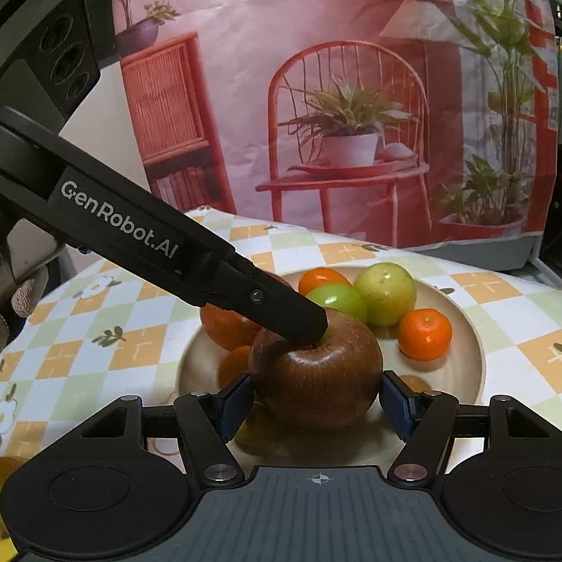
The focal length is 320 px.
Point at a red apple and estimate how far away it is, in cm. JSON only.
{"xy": [325, 385], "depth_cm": 12.1}
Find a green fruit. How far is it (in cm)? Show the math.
Location: (339, 297)
Endpoints: (316, 288), (366, 308)
Apparent size = sqrt((366 - 316)^2 + (308 - 288)^2) = 54 px
Actual size ≈ 3.6 cm
Distance from the camera = focal length * actual size / apparent size = 320 * 3.6 / 54 = 21.3 cm
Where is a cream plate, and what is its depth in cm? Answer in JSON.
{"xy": [265, 439], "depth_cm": 17.0}
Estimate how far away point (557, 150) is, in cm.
75.0
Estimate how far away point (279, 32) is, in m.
0.54
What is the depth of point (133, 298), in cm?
33.3
